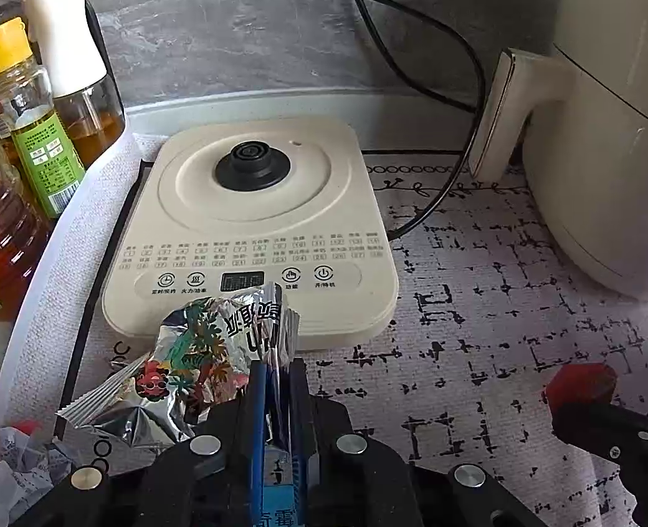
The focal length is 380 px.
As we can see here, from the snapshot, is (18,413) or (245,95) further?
(245,95)

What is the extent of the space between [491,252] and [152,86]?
32.5cm

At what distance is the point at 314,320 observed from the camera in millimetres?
190

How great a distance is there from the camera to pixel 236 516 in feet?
0.205

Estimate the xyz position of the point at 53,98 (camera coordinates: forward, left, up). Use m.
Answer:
(0.219, 0.200, 0.129)

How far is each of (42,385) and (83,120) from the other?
20.3 centimetres

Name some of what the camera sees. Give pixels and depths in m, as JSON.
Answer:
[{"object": "silver foil wrapper", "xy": [187, 368], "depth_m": 0.133}]

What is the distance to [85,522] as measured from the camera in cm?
4.7

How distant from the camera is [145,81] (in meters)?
0.302

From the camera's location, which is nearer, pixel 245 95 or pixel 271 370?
pixel 271 370

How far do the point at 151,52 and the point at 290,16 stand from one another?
5.05 inches

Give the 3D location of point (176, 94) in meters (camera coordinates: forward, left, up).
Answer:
(0.318, 0.134, 0.161)

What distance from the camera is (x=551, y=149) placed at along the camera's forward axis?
0.834 ft

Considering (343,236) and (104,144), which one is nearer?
(343,236)

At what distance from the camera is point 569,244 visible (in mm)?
245

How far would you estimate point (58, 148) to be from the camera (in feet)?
0.723

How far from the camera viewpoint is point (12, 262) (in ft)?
0.629

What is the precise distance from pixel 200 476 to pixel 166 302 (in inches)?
5.62
